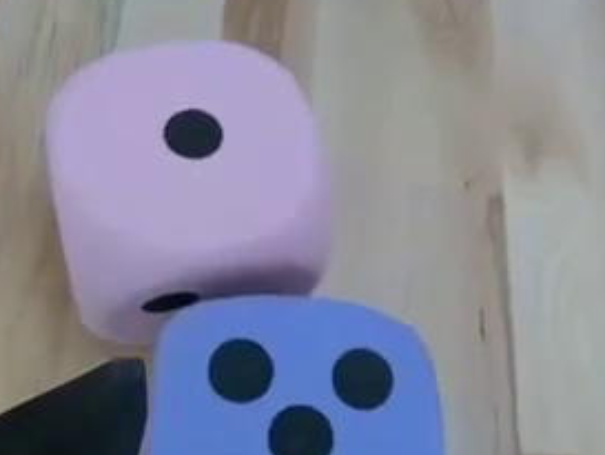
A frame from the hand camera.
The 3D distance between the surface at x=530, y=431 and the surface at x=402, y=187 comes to 4 in.
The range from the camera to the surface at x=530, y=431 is 11 in.
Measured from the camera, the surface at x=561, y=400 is 11 in away.
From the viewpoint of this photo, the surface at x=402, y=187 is 12 in away.
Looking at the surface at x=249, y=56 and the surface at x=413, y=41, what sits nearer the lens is the surface at x=249, y=56.
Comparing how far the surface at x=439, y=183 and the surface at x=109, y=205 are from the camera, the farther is the surface at x=439, y=183.
